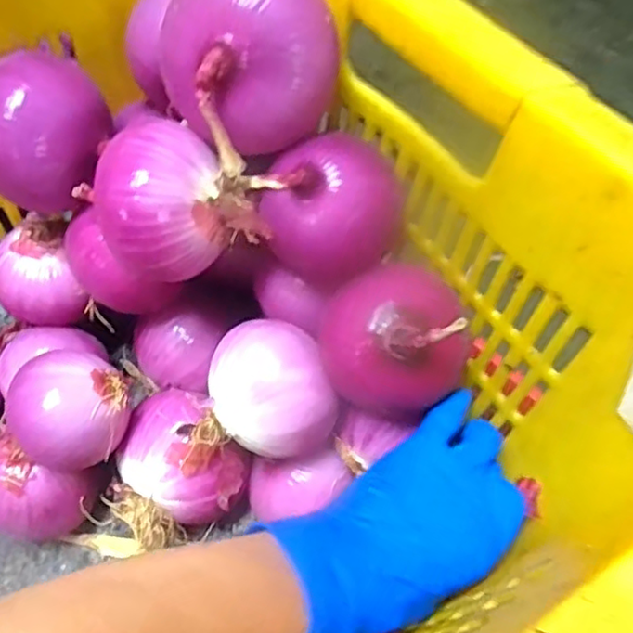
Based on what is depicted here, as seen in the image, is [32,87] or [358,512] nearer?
[358,512]

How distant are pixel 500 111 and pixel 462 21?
0.044 metres

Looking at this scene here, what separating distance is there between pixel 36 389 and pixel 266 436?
13.7cm

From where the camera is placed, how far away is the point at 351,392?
35.2 cm

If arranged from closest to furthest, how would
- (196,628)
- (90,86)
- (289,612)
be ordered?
(196,628)
(289,612)
(90,86)

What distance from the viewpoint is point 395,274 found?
348 millimetres

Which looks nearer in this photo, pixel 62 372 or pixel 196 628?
pixel 196 628

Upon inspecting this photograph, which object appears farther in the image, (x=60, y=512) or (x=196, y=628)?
(x=60, y=512)

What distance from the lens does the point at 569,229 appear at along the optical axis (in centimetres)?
28.7

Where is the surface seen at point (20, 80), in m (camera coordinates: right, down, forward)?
(-0.161, -0.128, 0.361)

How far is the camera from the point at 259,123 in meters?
0.329

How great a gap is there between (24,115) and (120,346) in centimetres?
17.1

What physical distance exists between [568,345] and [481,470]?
0.081m

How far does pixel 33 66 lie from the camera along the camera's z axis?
0.361m

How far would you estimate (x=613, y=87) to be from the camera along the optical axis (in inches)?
88.54

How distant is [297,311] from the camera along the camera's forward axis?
400 mm

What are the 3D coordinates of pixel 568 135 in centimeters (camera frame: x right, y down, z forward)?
(9.7, -6.9, 27.0)

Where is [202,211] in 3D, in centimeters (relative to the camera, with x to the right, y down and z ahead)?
(-5.7, -5.2, 33.5)

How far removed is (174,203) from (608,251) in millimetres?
197

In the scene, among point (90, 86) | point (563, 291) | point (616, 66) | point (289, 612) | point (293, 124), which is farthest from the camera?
point (616, 66)

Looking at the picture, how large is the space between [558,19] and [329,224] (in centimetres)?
237.9

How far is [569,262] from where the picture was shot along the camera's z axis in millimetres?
295

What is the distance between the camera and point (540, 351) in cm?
33.5
